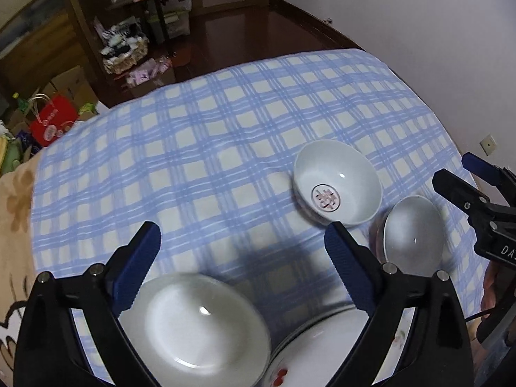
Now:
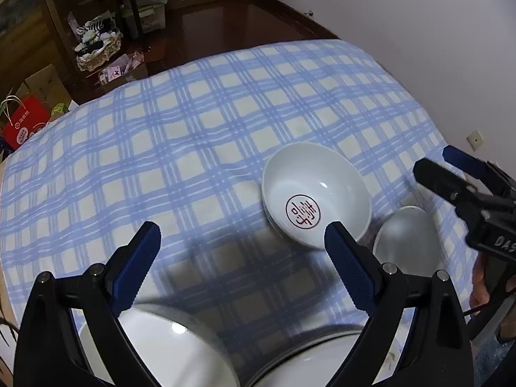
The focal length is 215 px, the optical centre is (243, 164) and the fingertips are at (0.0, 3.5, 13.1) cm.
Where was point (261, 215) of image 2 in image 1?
[291, 200]
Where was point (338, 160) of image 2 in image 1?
[355, 156]
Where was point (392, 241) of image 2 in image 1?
[400, 228]
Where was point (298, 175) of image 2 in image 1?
[322, 168]
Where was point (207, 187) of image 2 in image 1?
[245, 177]
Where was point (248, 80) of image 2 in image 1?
[278, 86]
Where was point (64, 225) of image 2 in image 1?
[107, 210]
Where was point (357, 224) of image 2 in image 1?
[369, 211]
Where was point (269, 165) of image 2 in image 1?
[299, 157]
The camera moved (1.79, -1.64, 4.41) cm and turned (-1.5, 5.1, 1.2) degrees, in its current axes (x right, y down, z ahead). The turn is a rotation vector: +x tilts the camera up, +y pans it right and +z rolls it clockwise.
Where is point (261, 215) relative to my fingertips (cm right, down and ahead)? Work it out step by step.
Match in image 1: (291, 200)
Lens distortion: small
Without the rotation = (291, 200) rotated by (1.5, -5.1, -1.2) degrees = (272, 193)
Parallax in y = 193 − 215 = -22 px
Pixels from centre = 193 − 164 = 29 px
Depth = (focal length × move down − pixels from centre × move ahead) / parallax = (215 × (-1.64) − 29 × 4.41) / (-22) = (-352.6 − 127.89) / (-22) = -480.49 / (-22) = 21.8 cm
Right of the camera = (x − centre x) × depth / focal length = (261 − 243) × 21.8 / 215 = 1.8 cm
Down from the camera = (y − centre y) × depth / focal length = (215 − 164) × 21.8 / 215 = 5.2 cm
From the fingertips = (right, down, depth) − fingertips = (1.8, 5.2, 21.8) − (0.0, 3.5, 13.1) = (1.8, 1.7, 8.7) cm
Between the fingers? no
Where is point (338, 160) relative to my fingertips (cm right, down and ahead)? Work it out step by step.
Match in image 1: (355, 156)
Lens distortion: too large to triangulate
Depth by eye ≈ 21.6 cm
Right of the camera ≈ 10.3 cm
Down from the camera ≈ -0.4 cm
From the fingertips = (right, down, depth) − fingertips = (10.3, -0.4, 21.6) − (0.0, 3.5, 13.1) = (10.3, -3.9, 8.5) cm
Between the fingers? no
